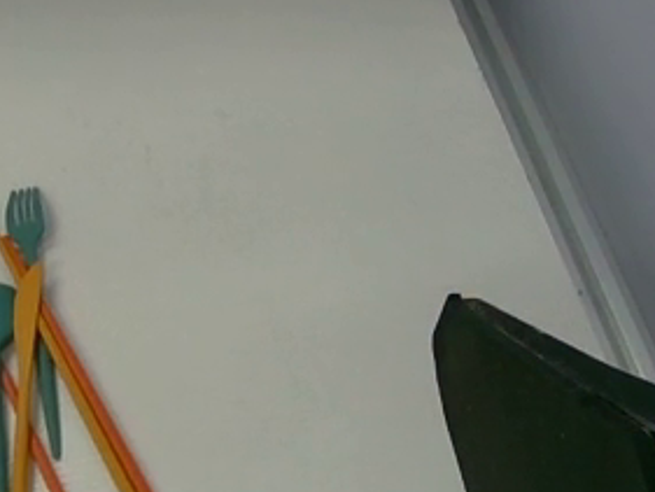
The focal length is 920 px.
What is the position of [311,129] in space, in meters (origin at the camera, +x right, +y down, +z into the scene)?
(-0.011, -0.075, 0.595)

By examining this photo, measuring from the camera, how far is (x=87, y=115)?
588 millimetres

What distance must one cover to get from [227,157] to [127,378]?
16.0cm

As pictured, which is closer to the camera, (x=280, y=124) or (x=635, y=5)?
(x=635, y=5)

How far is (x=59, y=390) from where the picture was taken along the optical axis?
0.488 meters

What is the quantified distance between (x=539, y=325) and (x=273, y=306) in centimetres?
14.5

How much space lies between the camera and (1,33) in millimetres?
621

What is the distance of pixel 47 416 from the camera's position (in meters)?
0.477

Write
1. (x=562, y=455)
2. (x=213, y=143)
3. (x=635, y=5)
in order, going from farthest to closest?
(x=213, y=143), (x=635, y=5), (x=562, y=455)

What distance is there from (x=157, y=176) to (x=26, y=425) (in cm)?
17.7

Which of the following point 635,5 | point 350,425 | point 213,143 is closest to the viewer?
point 350,425

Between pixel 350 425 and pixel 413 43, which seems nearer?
pixel 350 425

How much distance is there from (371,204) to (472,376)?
0.433 meters

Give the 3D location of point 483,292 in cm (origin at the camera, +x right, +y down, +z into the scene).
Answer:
(8.5, 2.5, 54.3)

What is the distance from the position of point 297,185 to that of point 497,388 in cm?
44.8

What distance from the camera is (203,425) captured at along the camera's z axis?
1.593ft

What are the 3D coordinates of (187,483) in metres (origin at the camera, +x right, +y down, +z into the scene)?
(-0.071, 0.121, 0.469)

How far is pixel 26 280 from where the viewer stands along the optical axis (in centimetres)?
50.5

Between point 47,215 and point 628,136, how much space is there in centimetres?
34.9

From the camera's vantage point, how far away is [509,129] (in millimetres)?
613

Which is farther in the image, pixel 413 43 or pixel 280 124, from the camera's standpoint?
pixel 413 43

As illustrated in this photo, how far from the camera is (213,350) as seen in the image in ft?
1.669

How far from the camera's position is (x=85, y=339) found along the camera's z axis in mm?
505
